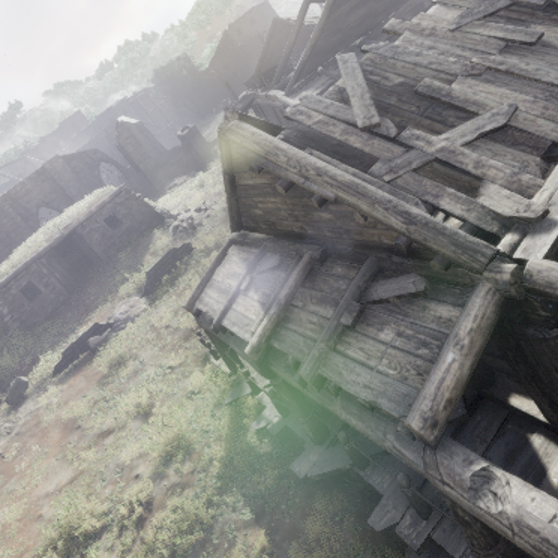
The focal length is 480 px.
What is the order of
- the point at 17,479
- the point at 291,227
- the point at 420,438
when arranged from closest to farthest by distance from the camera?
the point at 420,438
the point at 291,227
the point at 17,479

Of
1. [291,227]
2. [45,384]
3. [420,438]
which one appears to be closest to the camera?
[420,438]

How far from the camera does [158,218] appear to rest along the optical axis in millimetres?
26761

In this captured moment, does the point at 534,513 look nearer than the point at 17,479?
Yes

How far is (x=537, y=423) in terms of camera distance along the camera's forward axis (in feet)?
27.1

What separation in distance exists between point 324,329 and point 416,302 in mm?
1653

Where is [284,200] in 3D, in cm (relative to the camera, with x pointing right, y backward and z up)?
(9, -961, 163)

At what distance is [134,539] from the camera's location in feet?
38.3

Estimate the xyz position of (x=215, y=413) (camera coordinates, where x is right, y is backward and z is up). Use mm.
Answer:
(-1831, -14000, -3615)

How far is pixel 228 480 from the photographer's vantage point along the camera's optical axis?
38.4ft

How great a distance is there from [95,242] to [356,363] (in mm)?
21100

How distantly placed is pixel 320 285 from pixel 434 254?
109 inches

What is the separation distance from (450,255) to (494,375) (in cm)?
329

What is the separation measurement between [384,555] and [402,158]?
653cm

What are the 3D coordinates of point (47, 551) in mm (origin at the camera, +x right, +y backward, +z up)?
(-5848, -12789, -6675)

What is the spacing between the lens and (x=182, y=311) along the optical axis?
62.6 feet

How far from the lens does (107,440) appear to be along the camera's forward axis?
15432 millimetres

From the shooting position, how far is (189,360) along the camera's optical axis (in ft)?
54.3

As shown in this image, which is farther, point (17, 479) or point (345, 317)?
point (17, 479)

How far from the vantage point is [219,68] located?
70192 millimetres

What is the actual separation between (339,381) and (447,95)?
521 centimetres

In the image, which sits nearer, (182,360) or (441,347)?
(441,347)

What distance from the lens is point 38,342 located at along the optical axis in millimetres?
22385
